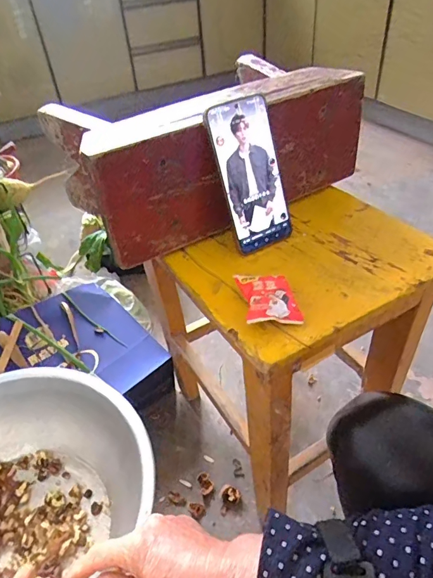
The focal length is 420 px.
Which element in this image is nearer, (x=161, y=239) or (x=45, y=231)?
(x=161, y=239)

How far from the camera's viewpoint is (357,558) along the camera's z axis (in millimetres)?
300

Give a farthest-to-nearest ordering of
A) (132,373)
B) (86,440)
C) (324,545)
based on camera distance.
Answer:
(132,373) → (86,440) → (324,545)

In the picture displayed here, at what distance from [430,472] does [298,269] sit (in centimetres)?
23.4

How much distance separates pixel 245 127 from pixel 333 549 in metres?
0.39

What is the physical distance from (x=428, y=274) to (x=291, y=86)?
0.28m

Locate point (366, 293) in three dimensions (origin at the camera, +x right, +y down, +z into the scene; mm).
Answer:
(153, 4, 428)

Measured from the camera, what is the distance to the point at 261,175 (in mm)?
475

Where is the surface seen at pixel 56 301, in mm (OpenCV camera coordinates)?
(-347, 27, 911)

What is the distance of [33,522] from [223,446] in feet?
1.27

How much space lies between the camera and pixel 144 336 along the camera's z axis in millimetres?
874

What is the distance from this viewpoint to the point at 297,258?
19.04 inches

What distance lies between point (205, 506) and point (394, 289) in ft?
1.78

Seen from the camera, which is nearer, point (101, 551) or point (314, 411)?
point (101, 551)

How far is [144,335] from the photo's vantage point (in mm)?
874

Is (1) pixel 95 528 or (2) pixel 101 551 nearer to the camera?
(2) pixel 101 551

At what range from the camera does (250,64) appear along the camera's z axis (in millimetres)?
676

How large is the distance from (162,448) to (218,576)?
0.55 m

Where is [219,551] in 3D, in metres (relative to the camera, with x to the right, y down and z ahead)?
(0.002, 0.204, 0.327)

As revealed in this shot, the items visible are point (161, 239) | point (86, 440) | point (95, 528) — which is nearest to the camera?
point (161, 239)

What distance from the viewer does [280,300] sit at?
399mm

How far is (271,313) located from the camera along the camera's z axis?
0.39 m

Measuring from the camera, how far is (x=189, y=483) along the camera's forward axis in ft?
2.57
